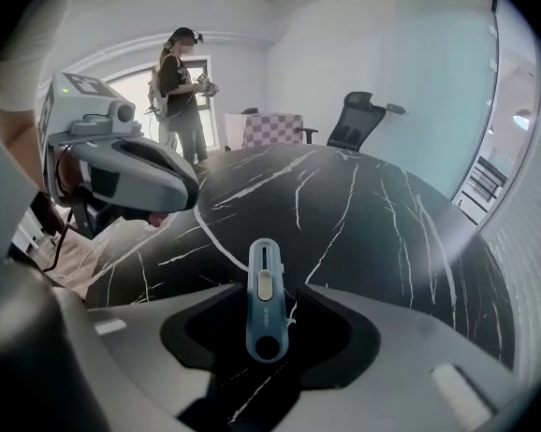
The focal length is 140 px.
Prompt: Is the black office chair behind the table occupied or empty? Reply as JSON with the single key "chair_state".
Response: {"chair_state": "empty"}

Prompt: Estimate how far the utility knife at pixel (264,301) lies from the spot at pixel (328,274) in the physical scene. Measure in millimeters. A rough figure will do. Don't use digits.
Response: seventy-nine millimetres

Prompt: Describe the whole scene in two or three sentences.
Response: A round black table with white marble-like veins fills much of the view, with a small blue-grey handheld tool lying on it between the gripper's jaws. A white and grey device is held over the table on the left. Behind the table, a person in dark clothes and a cap stands near a bright window, and there is a black office chair in the pale-walled room.

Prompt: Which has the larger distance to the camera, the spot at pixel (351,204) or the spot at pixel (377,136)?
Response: the spot at pixel (377,136)

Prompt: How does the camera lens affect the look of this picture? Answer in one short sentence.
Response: The wide-angle lens bends straight lines and leaves the corners dark.

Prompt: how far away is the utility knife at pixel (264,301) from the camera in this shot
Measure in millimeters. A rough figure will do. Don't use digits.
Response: eighty-seven millimetres

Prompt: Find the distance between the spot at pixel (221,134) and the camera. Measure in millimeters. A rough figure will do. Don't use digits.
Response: two thousand five hundred millimetres

